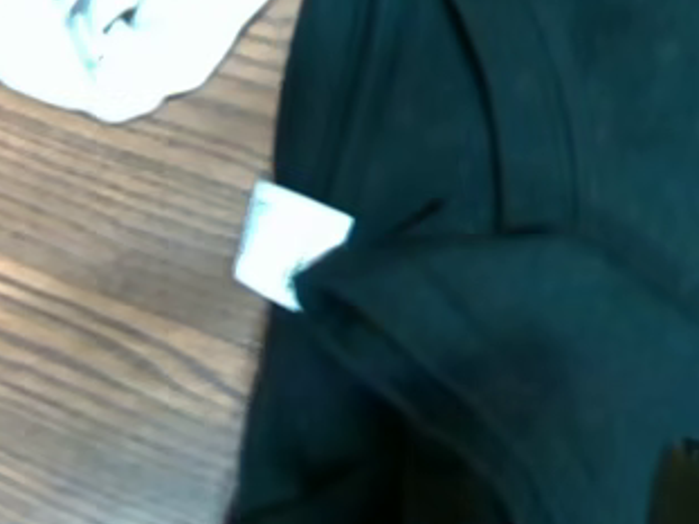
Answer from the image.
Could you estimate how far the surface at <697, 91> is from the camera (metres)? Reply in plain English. I'd estimate 0.196 meters.
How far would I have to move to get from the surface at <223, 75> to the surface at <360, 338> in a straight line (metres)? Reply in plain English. I get 0.081 meters.
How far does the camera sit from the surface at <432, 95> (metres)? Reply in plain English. About 0.198 meters.
